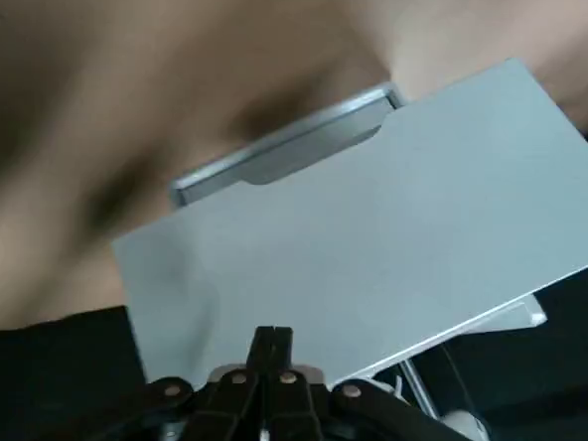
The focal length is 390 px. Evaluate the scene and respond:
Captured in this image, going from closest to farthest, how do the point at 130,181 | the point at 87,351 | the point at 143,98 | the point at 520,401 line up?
1. the point at 143,98
2. the point at 130,181
3. the point at 87,351
4. the point at 520,401

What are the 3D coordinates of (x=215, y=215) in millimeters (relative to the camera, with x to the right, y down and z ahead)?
(-55, -4, 267)

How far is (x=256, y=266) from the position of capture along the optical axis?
0.251 metres

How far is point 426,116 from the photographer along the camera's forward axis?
0.268 m

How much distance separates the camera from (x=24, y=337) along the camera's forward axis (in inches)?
30.96

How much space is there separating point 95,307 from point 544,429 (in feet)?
4.161

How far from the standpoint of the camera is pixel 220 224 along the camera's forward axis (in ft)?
0.864

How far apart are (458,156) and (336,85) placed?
27.0 centimetres

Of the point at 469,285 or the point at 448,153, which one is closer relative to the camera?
the point at 469,285

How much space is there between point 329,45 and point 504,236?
28.7 cm

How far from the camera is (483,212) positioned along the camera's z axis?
0.788 feet

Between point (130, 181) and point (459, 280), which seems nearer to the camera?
point (459, 280)

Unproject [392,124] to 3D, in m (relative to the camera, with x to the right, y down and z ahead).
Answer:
(0.069, -0.067, 0.269)

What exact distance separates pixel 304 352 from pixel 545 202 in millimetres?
175

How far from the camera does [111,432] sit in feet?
0.286

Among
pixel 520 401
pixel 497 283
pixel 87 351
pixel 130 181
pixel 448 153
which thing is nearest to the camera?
pixel 497 283

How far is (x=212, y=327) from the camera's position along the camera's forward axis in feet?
0.792

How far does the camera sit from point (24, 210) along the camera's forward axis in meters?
0.450

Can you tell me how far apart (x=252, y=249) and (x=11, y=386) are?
803mm

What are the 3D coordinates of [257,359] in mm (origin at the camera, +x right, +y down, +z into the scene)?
(-12, 44, 123)

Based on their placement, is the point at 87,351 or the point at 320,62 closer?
the point at 320,62

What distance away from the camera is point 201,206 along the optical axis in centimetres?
27.0

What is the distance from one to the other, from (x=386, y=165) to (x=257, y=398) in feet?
0.614
